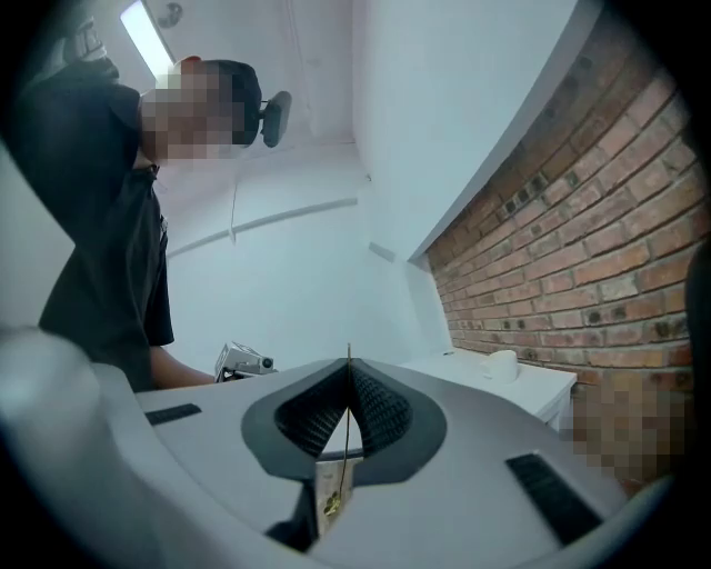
real distance the spot at pixel (376, 315) to the spot at pixel (318, 209):
3.4 feet.
measured depth of the spot at pixel (248, 338):
3.7 feet.
d(the spot at pixel (336, 213), the spot at pixel (462, 347)):
4.6 feet.
range to the spot at pixel (462, 347):
2.9 feet.
